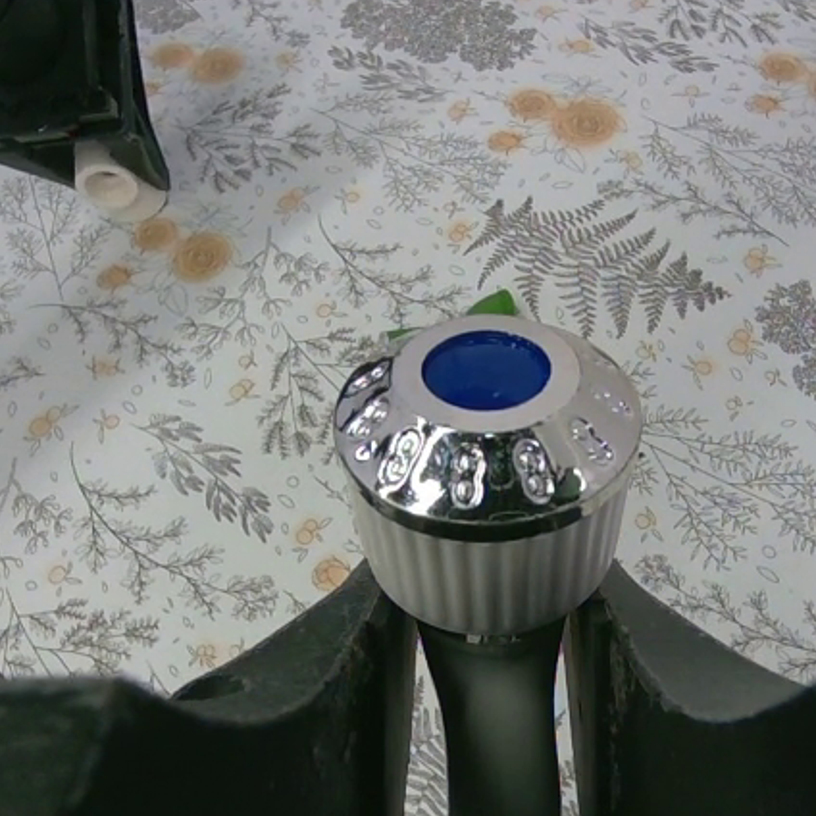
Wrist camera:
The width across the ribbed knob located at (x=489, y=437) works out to 1.2 in.
